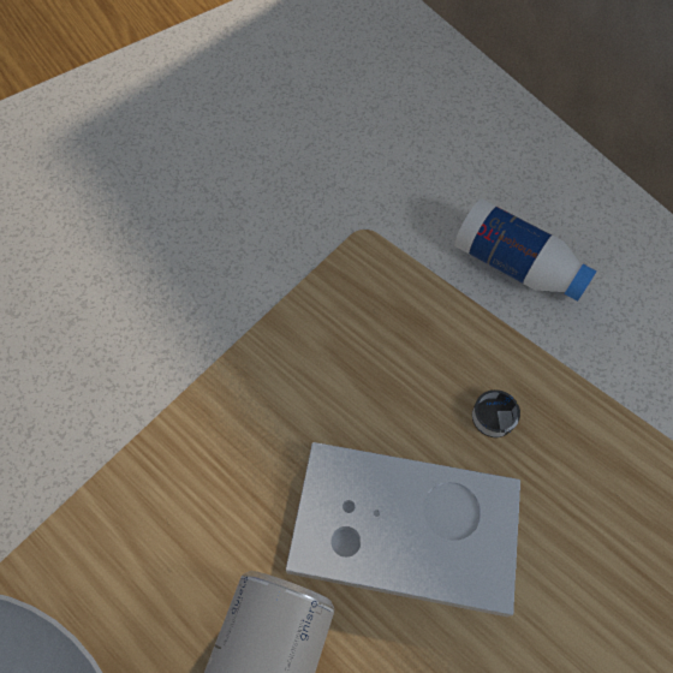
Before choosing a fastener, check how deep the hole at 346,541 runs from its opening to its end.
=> 1.3 centimeters
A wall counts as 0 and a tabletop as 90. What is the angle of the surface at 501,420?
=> 90°
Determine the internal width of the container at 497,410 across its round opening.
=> 3.2 centimeters
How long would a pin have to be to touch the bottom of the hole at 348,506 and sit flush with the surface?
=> 0.6 centimeters
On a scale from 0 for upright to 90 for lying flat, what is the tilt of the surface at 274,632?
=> 84°
